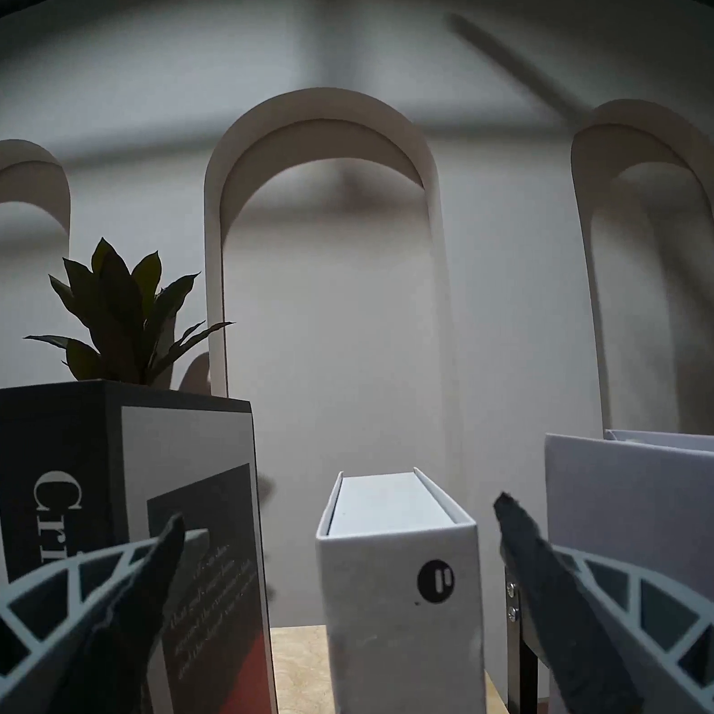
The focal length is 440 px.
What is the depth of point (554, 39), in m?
1.46
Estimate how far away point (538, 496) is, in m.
1.41
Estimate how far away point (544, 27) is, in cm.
145.9
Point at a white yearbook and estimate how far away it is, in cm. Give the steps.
Location: (399, 623)
Endpoints: (330, 673), (484, 664)
Span in pixels = sqrt((484 - 330)**2 + (673 - 664)**2) = 154 px
True span ~ 4.5 cm
Distance = focal length * true span / span in pixels = 440 * 4.5 / 154 = 12.9 cm
